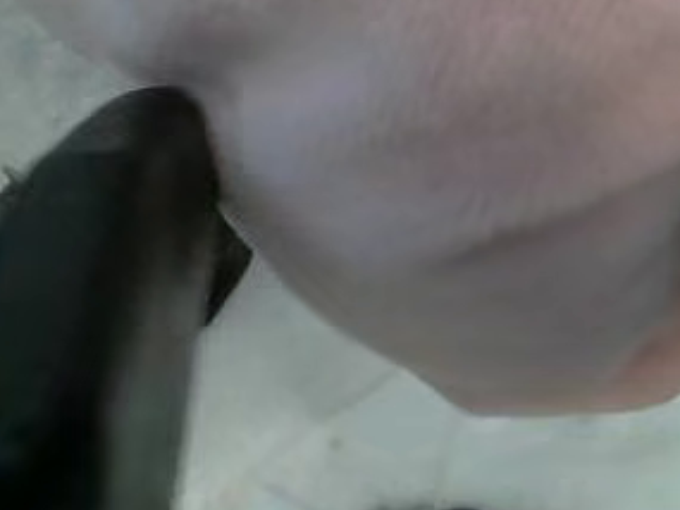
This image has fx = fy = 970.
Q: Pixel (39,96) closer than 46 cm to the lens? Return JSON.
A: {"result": false}
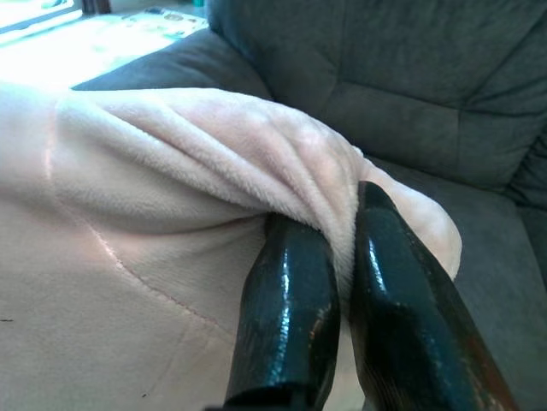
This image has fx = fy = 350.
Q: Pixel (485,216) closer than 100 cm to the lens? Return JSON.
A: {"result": true}
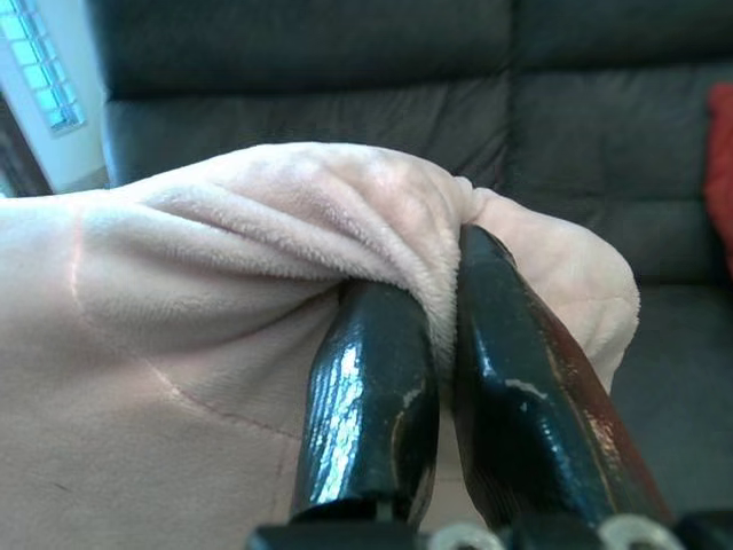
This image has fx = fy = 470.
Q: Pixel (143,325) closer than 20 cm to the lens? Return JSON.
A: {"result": true}
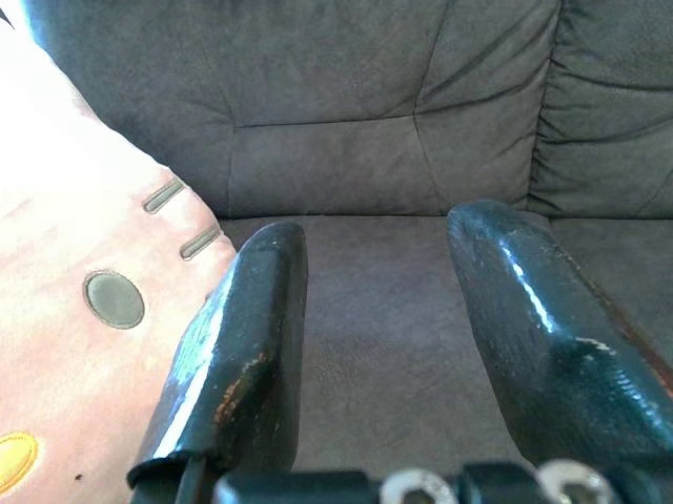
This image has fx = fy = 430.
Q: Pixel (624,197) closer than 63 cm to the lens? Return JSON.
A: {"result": true}
